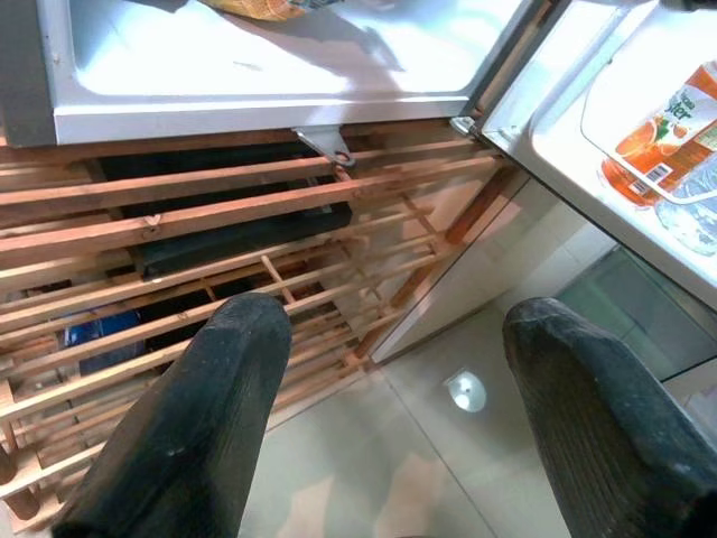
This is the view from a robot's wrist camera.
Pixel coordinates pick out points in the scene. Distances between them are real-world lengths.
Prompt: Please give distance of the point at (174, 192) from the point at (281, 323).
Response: About 21.0 cm.

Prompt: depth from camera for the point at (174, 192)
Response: It's 27.4 cm away.

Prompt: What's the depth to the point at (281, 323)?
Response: It's roughly 9.7 cm from the lens.

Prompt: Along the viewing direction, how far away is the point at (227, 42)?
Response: Close to 31.7 cm.

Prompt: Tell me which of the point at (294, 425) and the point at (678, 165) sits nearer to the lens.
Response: The point at (678, 165), by the look of it.

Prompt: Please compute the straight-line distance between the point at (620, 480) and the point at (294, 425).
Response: The distance is about 85.8 cm.

